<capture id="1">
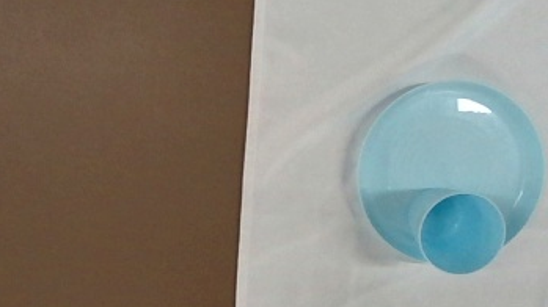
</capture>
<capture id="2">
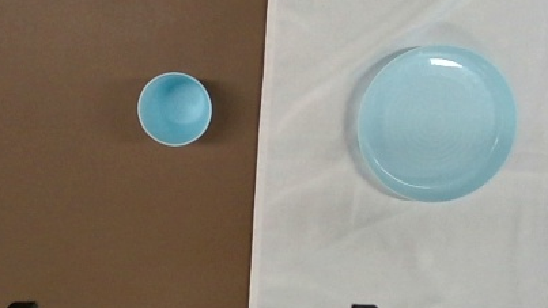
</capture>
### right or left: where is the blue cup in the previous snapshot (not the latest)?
right

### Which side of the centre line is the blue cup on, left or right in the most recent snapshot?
left

